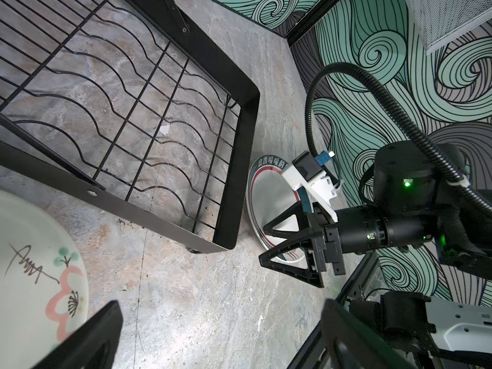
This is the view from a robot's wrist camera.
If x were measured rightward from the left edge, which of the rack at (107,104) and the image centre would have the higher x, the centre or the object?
the centre

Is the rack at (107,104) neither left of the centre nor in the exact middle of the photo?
no

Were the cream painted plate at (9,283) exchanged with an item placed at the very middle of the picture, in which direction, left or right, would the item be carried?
left

